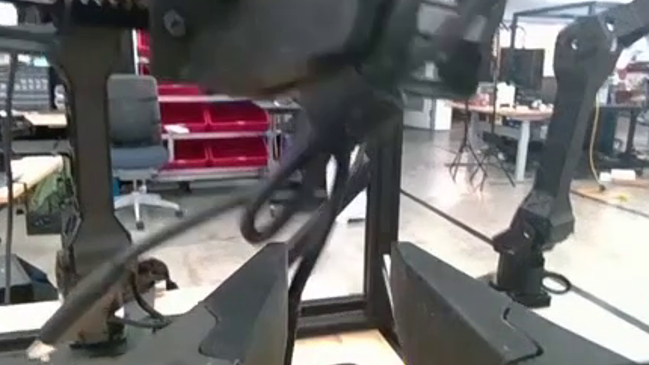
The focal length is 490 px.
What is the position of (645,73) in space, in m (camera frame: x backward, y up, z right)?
(-4.947, 1.079, 3.151)

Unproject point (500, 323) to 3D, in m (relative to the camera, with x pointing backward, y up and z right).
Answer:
(-0.069, -0.020, 0.024)

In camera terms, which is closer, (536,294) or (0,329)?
(0,329)

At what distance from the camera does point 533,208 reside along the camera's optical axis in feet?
2.34

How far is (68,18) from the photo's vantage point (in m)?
0.14

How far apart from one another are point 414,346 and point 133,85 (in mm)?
4027

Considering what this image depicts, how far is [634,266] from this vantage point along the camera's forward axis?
10.931ft

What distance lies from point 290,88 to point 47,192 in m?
2.27

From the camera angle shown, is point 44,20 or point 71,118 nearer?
point 44,20

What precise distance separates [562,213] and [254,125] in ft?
14.02

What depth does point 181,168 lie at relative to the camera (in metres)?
4.49

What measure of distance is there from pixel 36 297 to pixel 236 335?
1.35 meters

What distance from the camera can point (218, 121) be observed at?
467.7 centimetres

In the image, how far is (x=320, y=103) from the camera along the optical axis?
0.10 m

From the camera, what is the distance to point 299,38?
0.10 m

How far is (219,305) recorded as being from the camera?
0.242ft

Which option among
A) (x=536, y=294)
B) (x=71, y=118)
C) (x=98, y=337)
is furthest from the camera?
(x=536, y=294)

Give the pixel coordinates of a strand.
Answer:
(151, 237)
